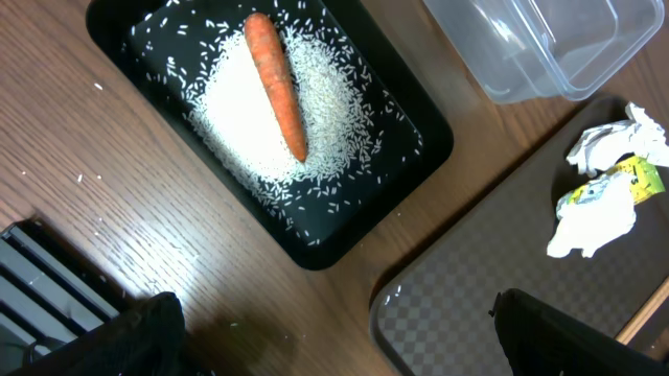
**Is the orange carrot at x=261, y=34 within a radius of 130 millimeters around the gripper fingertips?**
Nope

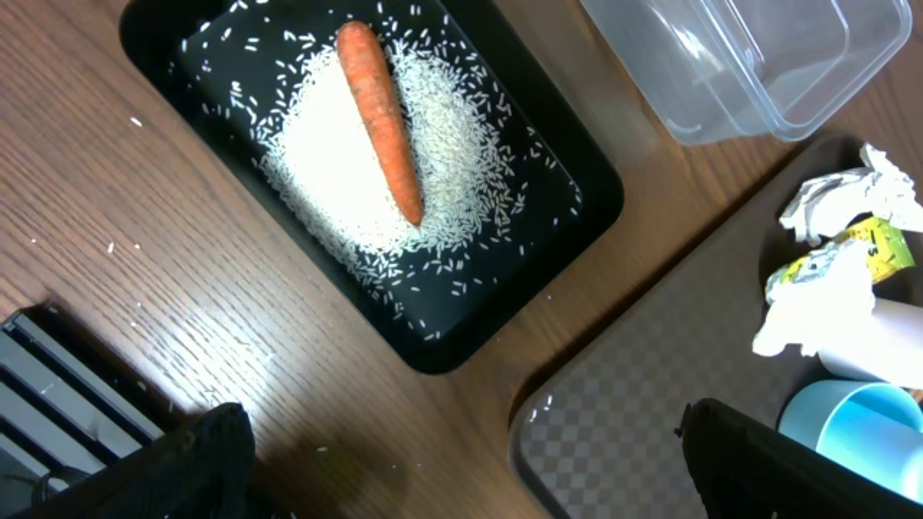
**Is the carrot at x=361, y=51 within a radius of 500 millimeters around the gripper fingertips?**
Yep

